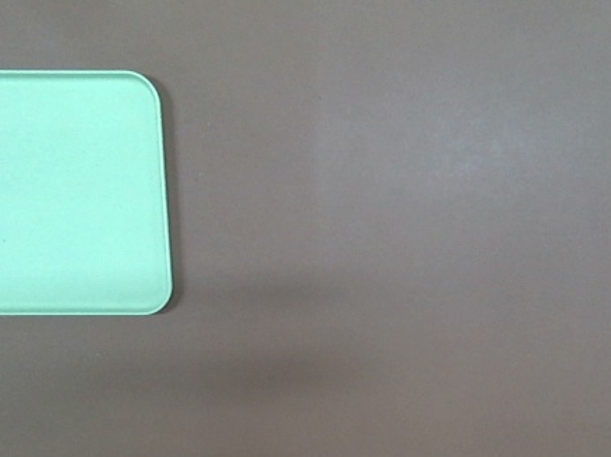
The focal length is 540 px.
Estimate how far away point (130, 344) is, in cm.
63.2
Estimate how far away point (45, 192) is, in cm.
59.8
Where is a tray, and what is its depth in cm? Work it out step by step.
Pixel: (48, 204)
Edges: (50, 71), (50, 314)
Size in the image = 314 - 71 = 243 px
True size ≈ 26.8 cm
Depth = focal length * true size / size in the image = 540 * 26.8 / 243 = 59.6 cm
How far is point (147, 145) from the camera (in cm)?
59.1
